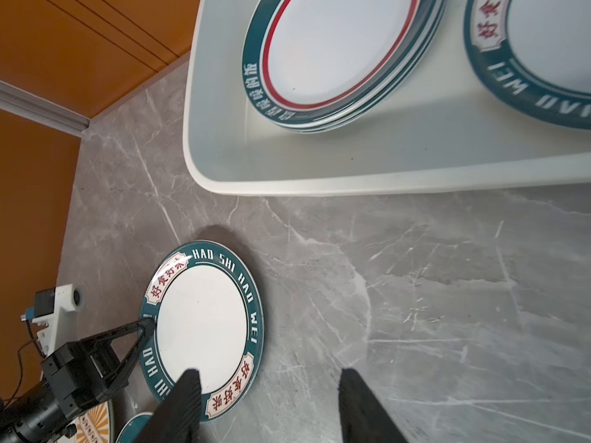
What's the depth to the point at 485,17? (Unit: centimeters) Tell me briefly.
Looking through the camera, the point at 485,17 is about 22.1cm away.
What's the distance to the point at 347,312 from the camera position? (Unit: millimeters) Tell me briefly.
The point at 347,312 appears at a camera distance of 263mm.
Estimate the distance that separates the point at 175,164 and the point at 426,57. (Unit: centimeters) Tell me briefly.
The estimated distance from the point at 426,57 to the point at 175,164 is 35.7cm.
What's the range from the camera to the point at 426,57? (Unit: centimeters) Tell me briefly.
The point at 426,57 has a depth from the camera of 25.5cm.
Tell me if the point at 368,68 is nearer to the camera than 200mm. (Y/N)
N
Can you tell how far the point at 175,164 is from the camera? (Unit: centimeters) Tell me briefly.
The estimated depth of the point at 175,164 from the camera is 44.6cm.
